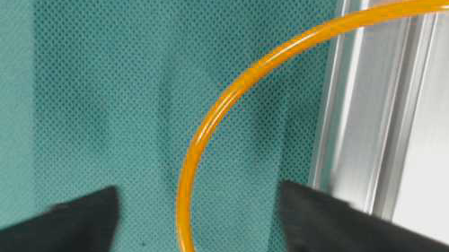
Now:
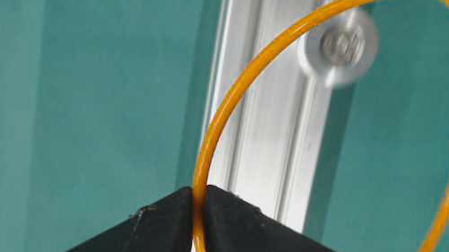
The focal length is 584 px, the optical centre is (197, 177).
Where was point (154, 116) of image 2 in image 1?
out of view
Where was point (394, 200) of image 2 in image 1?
out of view
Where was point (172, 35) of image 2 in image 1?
out of view
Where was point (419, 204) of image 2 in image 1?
out of view
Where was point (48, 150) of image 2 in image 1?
[73, 60]
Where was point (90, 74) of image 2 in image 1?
out of view
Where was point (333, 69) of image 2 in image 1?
out of view
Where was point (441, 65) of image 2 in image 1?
out of view
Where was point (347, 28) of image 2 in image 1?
out of view
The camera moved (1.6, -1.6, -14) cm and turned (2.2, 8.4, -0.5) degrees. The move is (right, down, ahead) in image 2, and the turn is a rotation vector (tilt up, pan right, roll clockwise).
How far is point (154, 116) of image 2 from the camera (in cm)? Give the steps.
In image 1: out of view, so can't triangulate
Depth by eye ~ 31.5 cm
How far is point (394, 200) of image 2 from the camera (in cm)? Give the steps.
In image 1: out of view, so can't triangulate
Depth by eye ~ 34.7 cm
